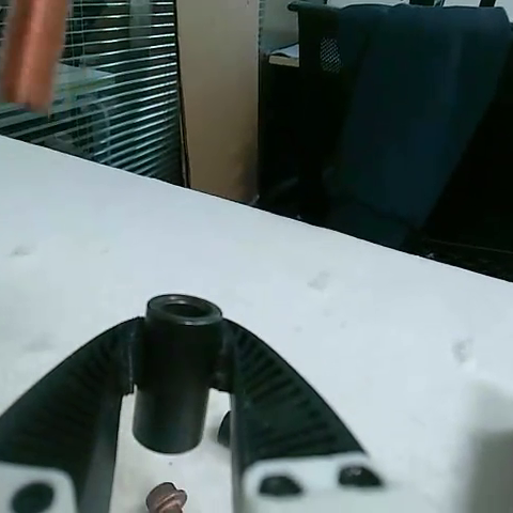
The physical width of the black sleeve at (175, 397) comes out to 0.8 inches.
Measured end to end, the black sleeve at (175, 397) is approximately 1.6 inches.
